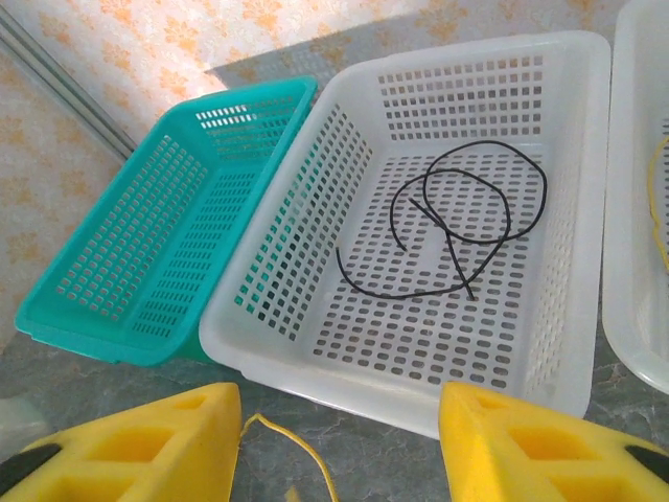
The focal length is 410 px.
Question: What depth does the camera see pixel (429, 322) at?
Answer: 35.3 cm

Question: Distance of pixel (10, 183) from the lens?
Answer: 65.2 cm

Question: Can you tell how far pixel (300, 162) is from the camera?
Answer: 39.9 cm

